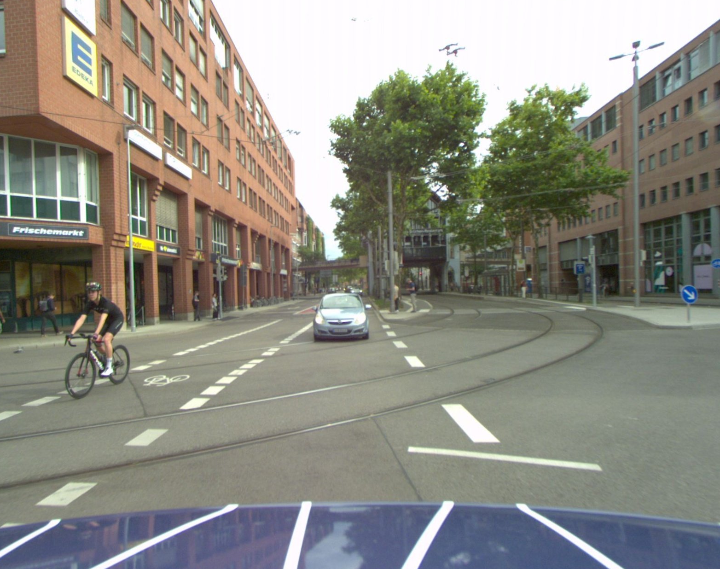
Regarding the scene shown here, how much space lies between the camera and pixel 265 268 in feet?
145

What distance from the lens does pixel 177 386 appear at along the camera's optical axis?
710 cm

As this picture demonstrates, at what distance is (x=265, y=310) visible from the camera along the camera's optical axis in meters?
34.3

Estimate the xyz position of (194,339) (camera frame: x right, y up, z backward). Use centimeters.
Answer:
(-644, -209, -1522)

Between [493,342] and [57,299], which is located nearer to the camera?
[493,342]

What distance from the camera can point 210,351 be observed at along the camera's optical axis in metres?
11.7

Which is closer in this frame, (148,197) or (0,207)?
(0,207)

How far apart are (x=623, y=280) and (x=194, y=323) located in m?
42.7

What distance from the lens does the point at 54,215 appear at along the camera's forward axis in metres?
14.4

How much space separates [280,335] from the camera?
15546 mm

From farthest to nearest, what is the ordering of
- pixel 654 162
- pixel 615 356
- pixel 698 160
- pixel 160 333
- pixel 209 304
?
pixel 654 162
pixel 698 160
pixel 209 304
pixel 160 333
pixel 615 356

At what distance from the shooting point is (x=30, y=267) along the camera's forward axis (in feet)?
54.1

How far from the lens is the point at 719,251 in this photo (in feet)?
114

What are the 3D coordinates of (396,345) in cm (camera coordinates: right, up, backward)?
(90, -174, -1208)

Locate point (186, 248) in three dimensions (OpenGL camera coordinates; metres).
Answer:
(-10.40, 2.08, -23.51)

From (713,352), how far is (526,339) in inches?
159

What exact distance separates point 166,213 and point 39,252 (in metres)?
7.08

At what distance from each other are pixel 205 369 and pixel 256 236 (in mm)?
33337

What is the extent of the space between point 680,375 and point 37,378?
12.4m

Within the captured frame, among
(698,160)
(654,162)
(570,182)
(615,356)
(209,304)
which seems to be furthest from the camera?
(654,162)

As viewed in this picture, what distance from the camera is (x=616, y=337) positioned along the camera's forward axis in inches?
540

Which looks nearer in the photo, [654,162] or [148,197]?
[148,197]

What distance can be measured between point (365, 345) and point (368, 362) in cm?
278
